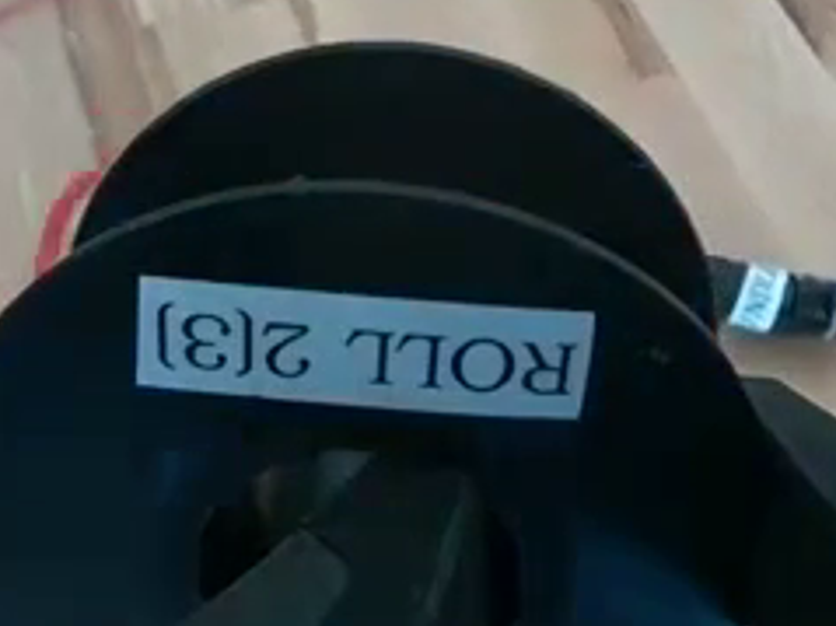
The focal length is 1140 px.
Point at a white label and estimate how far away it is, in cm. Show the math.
Pixel: (236, 340)
Edge pixels: (140, 332), (590, 369)
Span in the image = sqrt((590 - 140)^2 + (369 - 332)^2) = 452 px
Physical span: about 3.5 cm
Depth = focal length * physical span / span in the image = 1140 * 3.5 / 452 = 8.8 cm
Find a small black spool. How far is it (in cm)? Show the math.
Pixel: (96, 470)
Edge pixels: (24, 293), (749, 531)
Span in the image = sqrt((749 - 24)^2 + (531 - 293)^2) = 763 px
Physical span: about 6.1 cm
Depth = focal length * physical span / span in the image = 1140 * 6.1 / 763 = 9.1 cm
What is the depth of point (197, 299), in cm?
8.6
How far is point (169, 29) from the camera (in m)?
0.295
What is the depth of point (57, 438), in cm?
8.9
